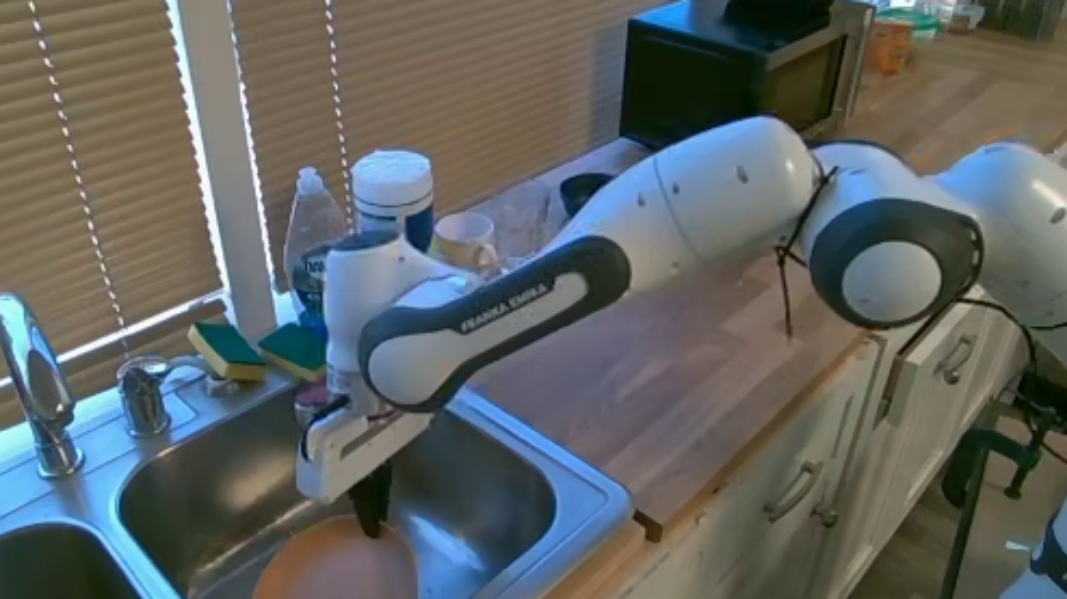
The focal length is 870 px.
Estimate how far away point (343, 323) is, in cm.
86.5
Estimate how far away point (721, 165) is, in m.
0.71
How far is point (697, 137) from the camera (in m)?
0.74
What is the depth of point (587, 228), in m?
0.74
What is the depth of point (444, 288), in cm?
83.8
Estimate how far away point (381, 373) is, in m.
0.77
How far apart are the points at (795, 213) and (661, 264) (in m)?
0.12
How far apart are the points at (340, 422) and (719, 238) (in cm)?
41.4
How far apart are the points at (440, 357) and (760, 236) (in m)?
0.30
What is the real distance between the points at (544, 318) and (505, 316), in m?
0.03
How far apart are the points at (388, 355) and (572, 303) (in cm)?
16.7
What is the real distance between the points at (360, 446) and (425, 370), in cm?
19.2
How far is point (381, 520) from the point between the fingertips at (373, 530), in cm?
2.0
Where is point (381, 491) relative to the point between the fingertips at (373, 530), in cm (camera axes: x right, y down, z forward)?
1.2, -5.0, -2.0
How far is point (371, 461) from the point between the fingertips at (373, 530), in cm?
11.3
